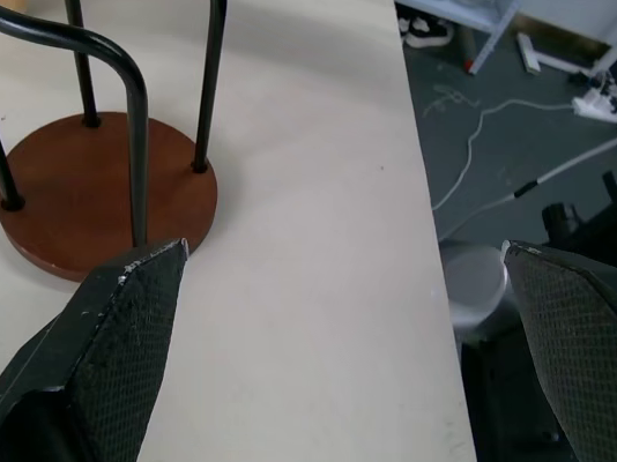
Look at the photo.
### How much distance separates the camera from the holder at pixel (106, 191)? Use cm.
22.1

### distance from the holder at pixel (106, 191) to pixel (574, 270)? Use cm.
20.5

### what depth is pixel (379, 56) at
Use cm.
37.5

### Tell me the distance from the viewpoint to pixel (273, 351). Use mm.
212

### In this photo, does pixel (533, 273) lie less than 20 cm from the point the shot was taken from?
yes

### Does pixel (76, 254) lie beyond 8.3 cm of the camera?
yes

